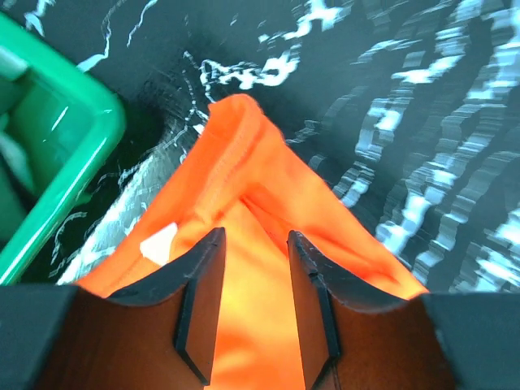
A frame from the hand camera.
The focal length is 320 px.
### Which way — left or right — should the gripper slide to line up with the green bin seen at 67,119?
left

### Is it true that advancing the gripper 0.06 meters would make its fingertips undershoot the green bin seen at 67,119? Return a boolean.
true

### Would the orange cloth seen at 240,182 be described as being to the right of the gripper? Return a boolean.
false

